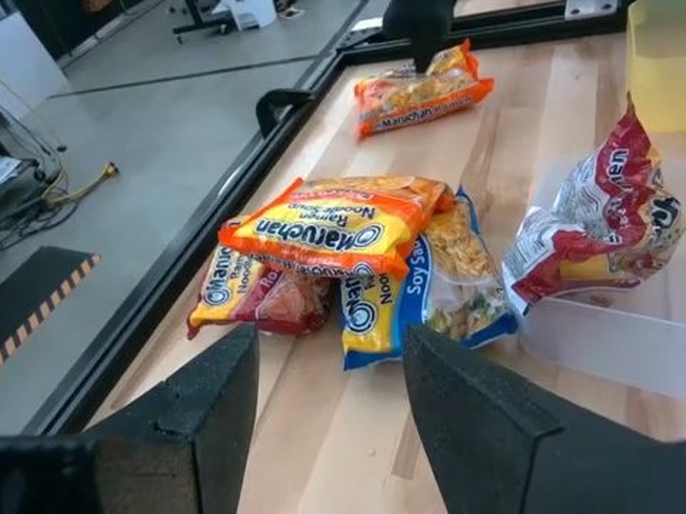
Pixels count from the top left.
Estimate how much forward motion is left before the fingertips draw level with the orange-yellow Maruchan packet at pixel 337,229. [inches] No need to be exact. Around 8 in to go.
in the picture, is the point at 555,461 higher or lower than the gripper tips In the picture, the point at 555,461 appears lower than the gripper tips.
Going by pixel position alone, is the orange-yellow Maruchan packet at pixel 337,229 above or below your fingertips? In the photo, the orange-yellow Maruchan packet at pixel 337,229 is above the fingertips.
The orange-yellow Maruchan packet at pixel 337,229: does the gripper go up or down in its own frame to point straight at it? For pointing at the orange-yellow Maruchan packet at pixel 337,229, the required vertical shift in the gripper's own frame is down.
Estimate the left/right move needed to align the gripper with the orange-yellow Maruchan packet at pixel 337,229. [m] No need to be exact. For the orange-yellow Maruchan packet at pixel 337,229: 0.02 m right.
